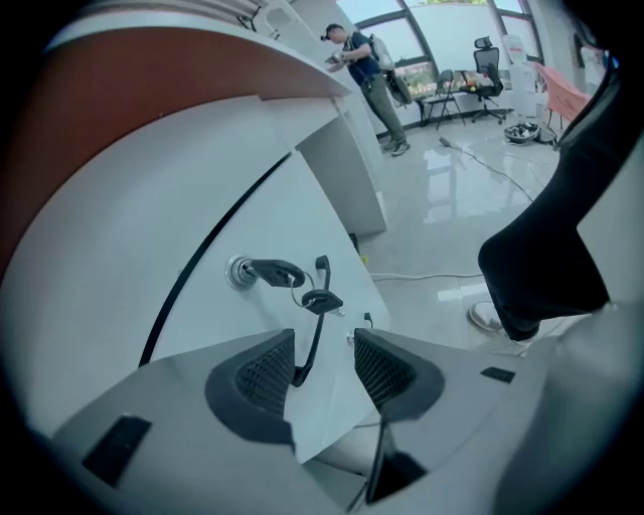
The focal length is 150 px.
Prompt: From where this photo was taken, how far away is the surface at (342, 247)? Give it in m. Just the number.
Response: 0.229

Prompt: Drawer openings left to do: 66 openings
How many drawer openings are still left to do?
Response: 66 openings

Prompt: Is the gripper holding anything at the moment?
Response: No, its jaws are open and nothing is gripped between them.

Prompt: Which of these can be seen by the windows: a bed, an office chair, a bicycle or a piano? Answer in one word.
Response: Chair

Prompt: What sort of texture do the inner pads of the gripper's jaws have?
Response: A fine raised grid

Prompt: distance the lock at (252, 272) and the surface at (308, 283)
Give it in m. Just the number.
Response: 0.067

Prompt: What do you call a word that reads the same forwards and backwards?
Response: A word that reads the same both ways is called a palindrome.

Prompt: depth of the lock at (252, 272)
Give it in m. Just the number.
Response: 0.083

